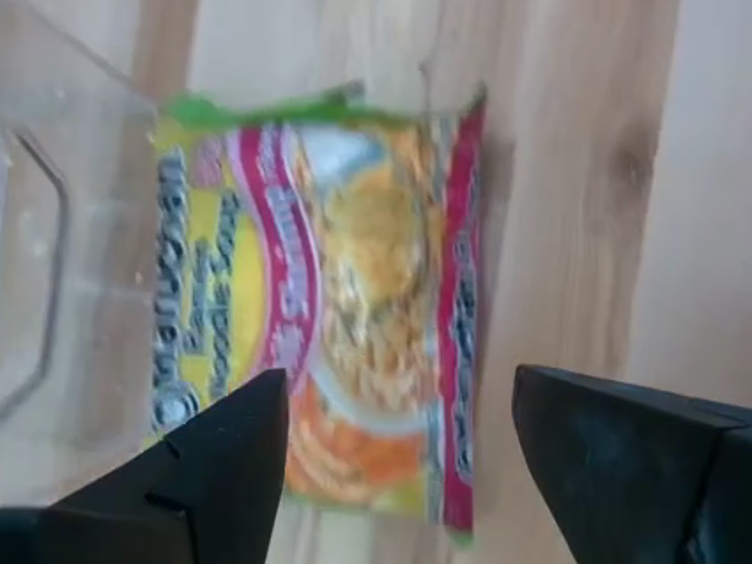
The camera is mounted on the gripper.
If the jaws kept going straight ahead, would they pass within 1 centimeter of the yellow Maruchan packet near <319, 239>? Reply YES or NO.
NO

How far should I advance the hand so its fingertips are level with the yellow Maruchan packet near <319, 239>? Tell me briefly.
7.3 centimeters in the pointing direction.

